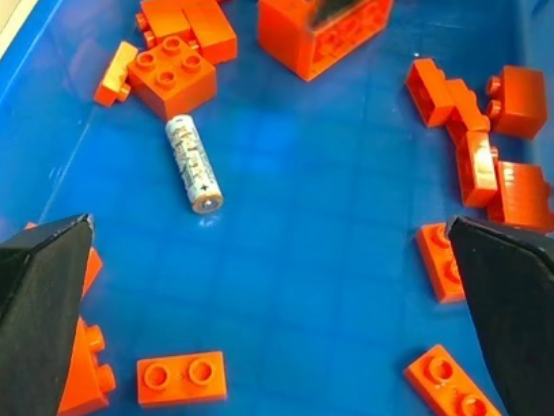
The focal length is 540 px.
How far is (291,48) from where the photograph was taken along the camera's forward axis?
25.6 cm

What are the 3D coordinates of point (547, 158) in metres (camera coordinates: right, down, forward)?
(0.113, -0.021, 0.234)

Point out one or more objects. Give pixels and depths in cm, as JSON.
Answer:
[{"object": "battery", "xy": [194, 161], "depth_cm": 21.9}]

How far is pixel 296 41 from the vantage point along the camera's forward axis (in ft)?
0.819

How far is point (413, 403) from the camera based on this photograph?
188 mm

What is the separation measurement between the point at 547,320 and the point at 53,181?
0.648 ft

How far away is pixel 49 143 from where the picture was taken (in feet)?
0.698

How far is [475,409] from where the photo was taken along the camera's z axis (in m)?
0.180

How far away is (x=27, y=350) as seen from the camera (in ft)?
0.221

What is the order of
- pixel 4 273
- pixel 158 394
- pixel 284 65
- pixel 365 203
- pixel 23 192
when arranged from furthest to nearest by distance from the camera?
pixel 284 65, pixel 365 203, pixel 23 192, pixel 158 394, pixel 4 273

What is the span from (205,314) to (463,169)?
0.123 meters

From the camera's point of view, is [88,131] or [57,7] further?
[88,131]

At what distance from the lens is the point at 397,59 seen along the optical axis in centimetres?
27.5

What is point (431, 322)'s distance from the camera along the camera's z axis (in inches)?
8.00

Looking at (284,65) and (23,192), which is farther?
(284,65)

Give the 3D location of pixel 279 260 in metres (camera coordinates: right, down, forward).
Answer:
(0.000, 0.021, 0.212)

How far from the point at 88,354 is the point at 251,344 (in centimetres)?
5.7
